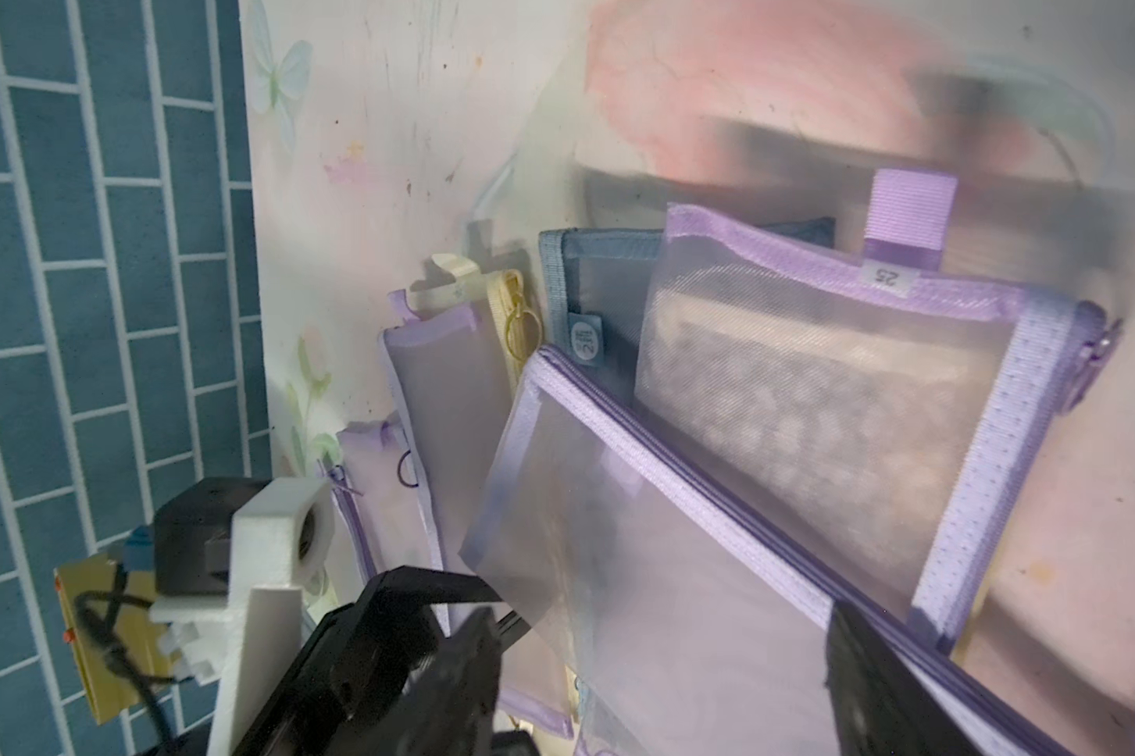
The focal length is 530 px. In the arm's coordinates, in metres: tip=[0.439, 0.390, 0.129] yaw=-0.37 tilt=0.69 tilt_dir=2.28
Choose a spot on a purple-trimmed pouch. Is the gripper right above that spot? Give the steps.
Purple-trimmed pouch: at (863, 388)
Going straight down, the gripper lands at: (818, 456)
Error right in the image: about 0.012 m
Error up in the image: about 0.023 m
Image right, in the arm's axes = (cos(yaw), sin(yaw)) = (cos(-0.37), sin(-0.37)) = (0.932, -0.362)
Image up, in the arm's axes = (-sin(yaw), cos(yaw)) = (0.362, 0.932)
Move = error right * image right + error up * image up = 0.012 * (0.932, -0.362) + 0.023 * (0.362, 0.932) = (0.020, 0.017) m
New position = tip + move = (0.439, 0.390) + (0.020, 0.017) = (0.459, 0.407) m
Distance to move = sqrt(0.020^2 + 0.017^2) = 0.026 m
Lined up (within 0.02 m)? 0.026 >= 0.02, so no
